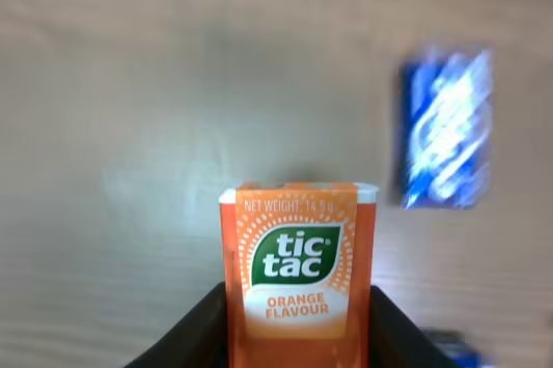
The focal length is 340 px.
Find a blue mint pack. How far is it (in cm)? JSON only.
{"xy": [447, 78], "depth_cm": 20.4}
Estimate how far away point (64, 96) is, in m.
0.201
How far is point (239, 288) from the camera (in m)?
0.078
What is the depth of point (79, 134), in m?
0.199
